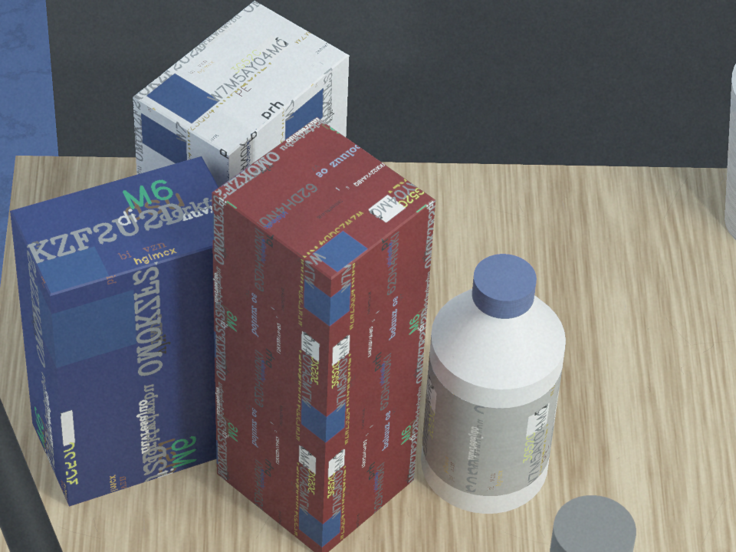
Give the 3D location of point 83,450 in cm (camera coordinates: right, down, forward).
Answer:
(-14.1, 8.6, 125.5)

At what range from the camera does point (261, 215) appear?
1134 mm

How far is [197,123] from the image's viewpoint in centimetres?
122.7

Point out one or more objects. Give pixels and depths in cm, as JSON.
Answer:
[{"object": "bottle", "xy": [492, 390], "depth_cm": 121.6}]

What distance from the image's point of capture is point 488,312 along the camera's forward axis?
1.20 m

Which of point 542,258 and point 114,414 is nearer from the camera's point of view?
point 114,414

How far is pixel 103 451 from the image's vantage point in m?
1.26

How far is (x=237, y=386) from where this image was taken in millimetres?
1230

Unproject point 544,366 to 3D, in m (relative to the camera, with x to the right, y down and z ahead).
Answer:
(0.085, 0.043, 1.220)

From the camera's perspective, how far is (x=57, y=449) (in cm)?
126.7

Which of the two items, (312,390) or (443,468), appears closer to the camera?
(312,390)

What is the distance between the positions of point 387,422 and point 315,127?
0.521ft

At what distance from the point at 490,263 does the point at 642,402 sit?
175mm

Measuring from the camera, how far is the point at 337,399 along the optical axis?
3.877 feet

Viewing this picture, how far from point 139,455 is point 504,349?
20.0 centimetres

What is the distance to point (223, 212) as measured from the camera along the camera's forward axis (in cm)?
114.6

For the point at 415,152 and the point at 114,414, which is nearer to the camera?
the point at 114,414

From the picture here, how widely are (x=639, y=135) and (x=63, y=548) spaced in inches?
27.03
